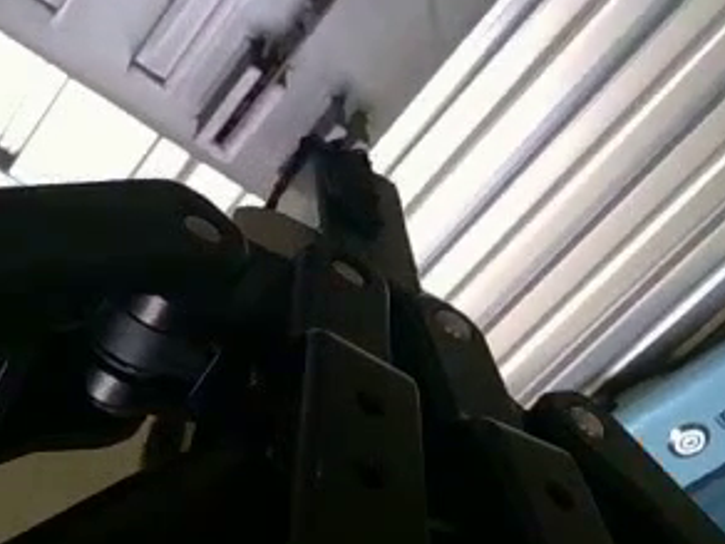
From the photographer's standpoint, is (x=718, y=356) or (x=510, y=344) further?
(x=510, y=344)

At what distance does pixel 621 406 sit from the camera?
40.9 centimetres

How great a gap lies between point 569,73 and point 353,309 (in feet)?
0.885

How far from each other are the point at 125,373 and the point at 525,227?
30.3cm

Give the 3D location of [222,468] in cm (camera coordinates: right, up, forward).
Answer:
(-1.3, -1.8, 8.8)

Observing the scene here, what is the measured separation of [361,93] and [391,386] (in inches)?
10.31

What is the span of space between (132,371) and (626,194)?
0.313 metres

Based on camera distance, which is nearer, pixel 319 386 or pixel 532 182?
pixel 319 386

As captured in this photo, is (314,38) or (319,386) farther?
(314,38)

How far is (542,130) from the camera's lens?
37.2 cm

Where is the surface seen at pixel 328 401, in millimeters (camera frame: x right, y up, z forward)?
(-3, -12, 90)

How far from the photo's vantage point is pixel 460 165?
376 mm

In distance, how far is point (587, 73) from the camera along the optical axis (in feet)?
1.185

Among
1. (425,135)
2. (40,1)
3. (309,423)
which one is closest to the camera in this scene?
(309,423)

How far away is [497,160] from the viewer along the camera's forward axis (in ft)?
1.233

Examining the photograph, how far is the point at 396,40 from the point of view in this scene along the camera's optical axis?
0.340 metres

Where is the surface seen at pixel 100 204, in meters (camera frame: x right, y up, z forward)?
(-0.028, 0.007, 0.104)

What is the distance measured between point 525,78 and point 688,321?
0.135m

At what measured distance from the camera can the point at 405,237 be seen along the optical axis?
14.8 cm

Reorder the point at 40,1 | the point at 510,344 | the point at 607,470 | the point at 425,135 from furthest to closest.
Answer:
the point at 510,344 > the point at 425,135 > the point at 40,1 > the point at 607,470

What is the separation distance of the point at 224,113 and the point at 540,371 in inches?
7.32

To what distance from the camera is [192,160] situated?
36.6 cm

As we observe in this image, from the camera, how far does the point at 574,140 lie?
374mm
